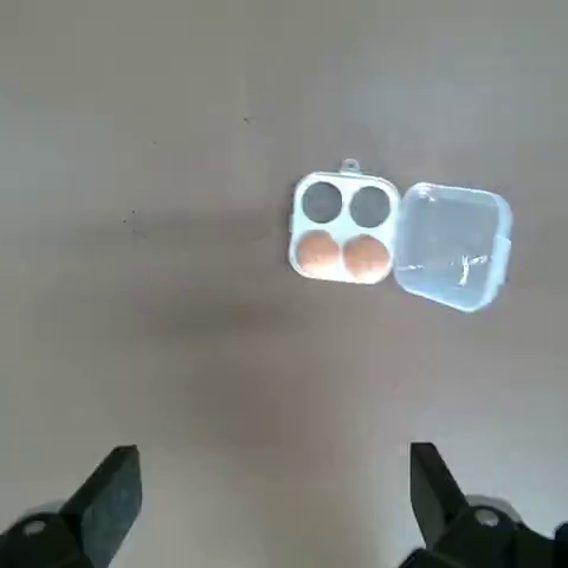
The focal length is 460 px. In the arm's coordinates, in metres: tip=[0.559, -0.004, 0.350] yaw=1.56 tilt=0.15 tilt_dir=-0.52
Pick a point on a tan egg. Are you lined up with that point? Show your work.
Tan egg: pixel (367, 257)
Going straight down, the gripper lands at: (318, 267)
Offset right in the image ≈ 0.047 m
Offset up in the image ≈ 0.010 m
Image right, in the arm's axes = (cos(yaw), sin(yaw)) = (cos(1.56), sin(1.56)) = (0.011, 1.000)
Image up, in the arm's axes = (-sin(yaw), cos(yaw)) = (-1.000, 0.011)
Move = offset right * image right + offset up * image up = 0.047 * (0.011, 1.000) + 0.010 * (-1.000, 0.011) = (-0.009, 0.047) m
Target = tip + move = (0.559, -0.004) + (-0.009, 0.047) = (0.550, 0.043) m
Distance to move = sqrt((-0.009)^2 + 0.047^2) = 0.048 m
Lined up (within 0.02 m)? 0.048 >= 0.02, so no
